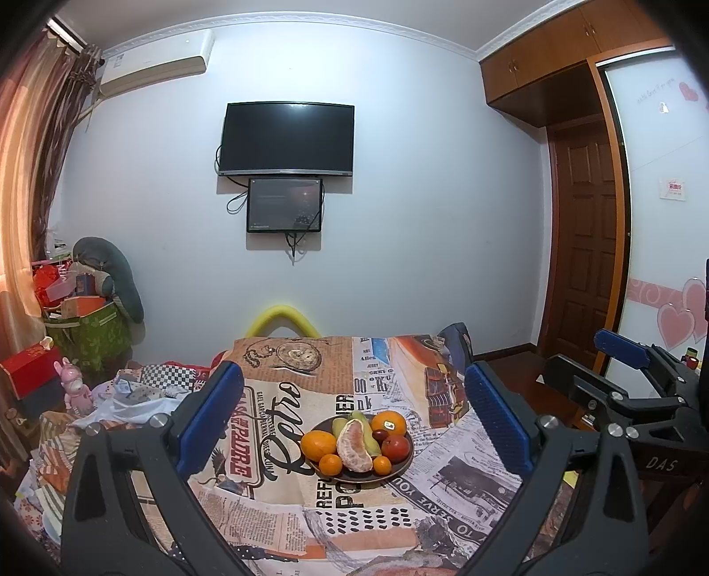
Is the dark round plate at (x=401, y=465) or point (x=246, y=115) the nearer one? the dark round plate at (x=401, y=465)
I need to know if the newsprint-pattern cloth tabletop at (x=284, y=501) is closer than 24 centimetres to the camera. no
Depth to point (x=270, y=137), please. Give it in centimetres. 125.3 centimetres
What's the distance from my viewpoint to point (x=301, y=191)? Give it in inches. 52.8 inches
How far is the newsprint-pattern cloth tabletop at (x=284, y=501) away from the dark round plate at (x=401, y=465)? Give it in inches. 7.8 inches
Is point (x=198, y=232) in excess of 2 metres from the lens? no
